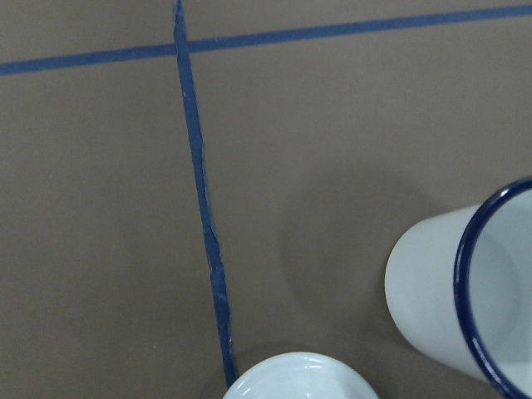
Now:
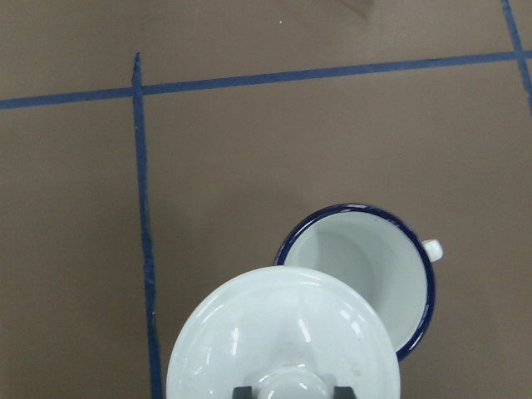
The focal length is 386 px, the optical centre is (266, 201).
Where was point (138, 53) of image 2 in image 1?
[179, 1]
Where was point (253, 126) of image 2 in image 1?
[336, 88]
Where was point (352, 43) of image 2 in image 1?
out of view
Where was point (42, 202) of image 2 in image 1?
[65, 198]
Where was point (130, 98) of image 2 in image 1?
[174, 57]
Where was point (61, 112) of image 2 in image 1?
[83, 78]
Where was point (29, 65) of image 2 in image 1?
[35, 18]
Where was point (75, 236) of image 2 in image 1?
[113, 242]
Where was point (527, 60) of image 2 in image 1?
out of view
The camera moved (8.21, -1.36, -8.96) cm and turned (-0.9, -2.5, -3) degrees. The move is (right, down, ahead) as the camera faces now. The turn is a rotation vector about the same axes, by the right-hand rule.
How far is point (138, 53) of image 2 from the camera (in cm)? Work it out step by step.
Same point in image 1: (179, 1)
Lens distortion: small
Corrected for the turn = (179, 1) rotated by (0.9, 2.5, 3) degrees = (207, -9)
Shift in x = 207 - 138 = 69 px
Pixels from centre = 207 - 266 = -59 px
Depth = (focal length * move right - pixels from centre * move ahead) / shift = (386 * 8.21 - (-59) * (-8.96)) / 69 = (3169.06 - 528.64) / 69 = 2640.42 / 69 = 38.3 cm
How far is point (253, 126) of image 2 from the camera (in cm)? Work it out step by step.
Same point in image 1: (336, 88)
Lens distortion: small
Corrected for the turn = (336, 88) rotated by (0.9, 2.5, 3) degrees = (360, 85)
Shift in x = 360 - 253 = 107 px
Pixels from centre = 360 - 266 = 94 px
Depth = (focal length * move right - pixels from centre * move ahead) / shift = (386 * 8.21 - 94 * (-8.96)) / 107 = (3169.06 - (-842.24)) / 107 = 4011.3 / 107 = 37.5 cm
